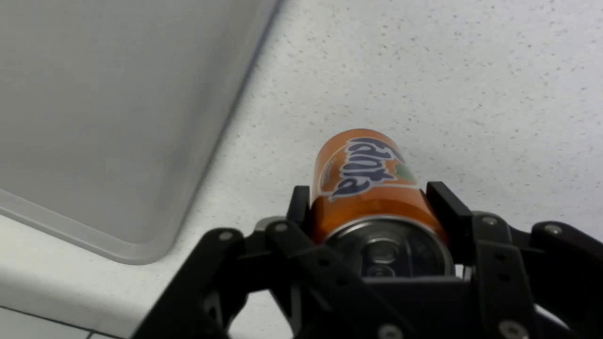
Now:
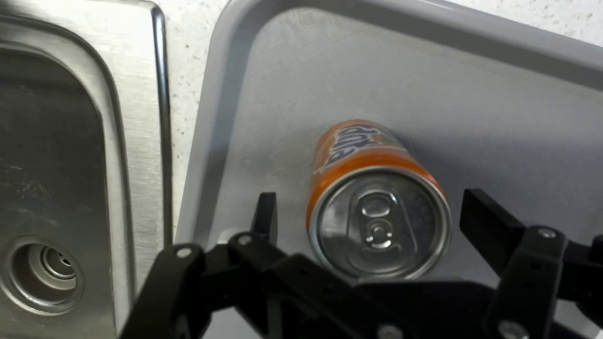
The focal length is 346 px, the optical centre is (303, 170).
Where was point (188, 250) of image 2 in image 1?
on the gripper
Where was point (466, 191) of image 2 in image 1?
on the gripper
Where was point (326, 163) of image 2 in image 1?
moved
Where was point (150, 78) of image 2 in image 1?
out of view
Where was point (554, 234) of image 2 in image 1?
on the gripper
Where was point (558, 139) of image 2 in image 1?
out of view
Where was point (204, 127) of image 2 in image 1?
out of view
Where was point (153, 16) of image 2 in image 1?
out of view
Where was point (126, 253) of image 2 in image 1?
out of view
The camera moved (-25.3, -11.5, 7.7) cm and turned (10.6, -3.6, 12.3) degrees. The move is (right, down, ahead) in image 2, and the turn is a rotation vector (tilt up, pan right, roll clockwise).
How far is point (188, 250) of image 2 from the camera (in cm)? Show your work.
In image 1: it moves with the camera, so can't triangulate
Estimated depth ≈ 10.9 cm
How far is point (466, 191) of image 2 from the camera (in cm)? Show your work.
In image 1: it moves with the camera, so can't triangulate
Estimated depth ≈ 15.6 cm
